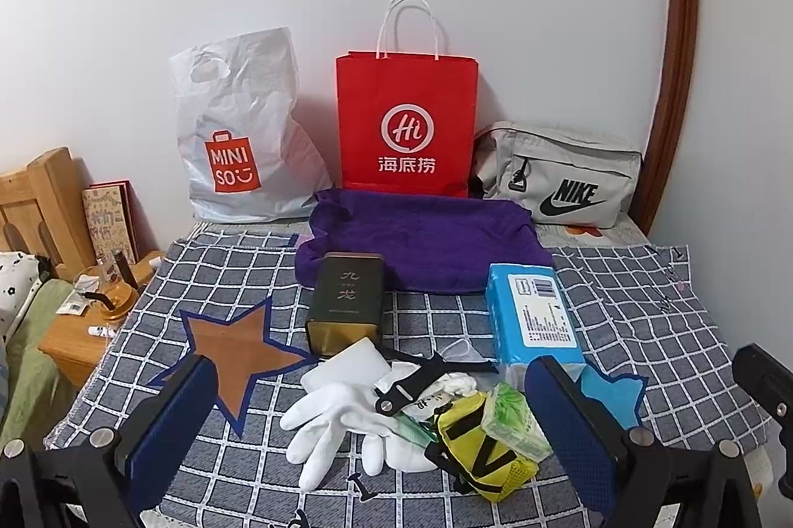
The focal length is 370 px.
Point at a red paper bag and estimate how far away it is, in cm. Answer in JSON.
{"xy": [406, 109], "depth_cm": 55.6}
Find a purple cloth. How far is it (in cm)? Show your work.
Position in the image: (436, 244)
Edges: (314, 237), (545, 249)
Apparent size = sqrt((545 - 314)^2 + (249 - 237)^2) = 231 px
Physical size ≈ 34.7 cm
Distance = focal length * physical size / apparent size = 370 * 34.7 / 231 = 55.6 cm
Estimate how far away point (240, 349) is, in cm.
40.3
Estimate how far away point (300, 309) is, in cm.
45.6
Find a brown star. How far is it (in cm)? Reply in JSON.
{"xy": [240, 346], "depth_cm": 40.6}
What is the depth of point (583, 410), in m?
0.075
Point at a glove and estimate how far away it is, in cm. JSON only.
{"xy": [336, 408], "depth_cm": 29.8}
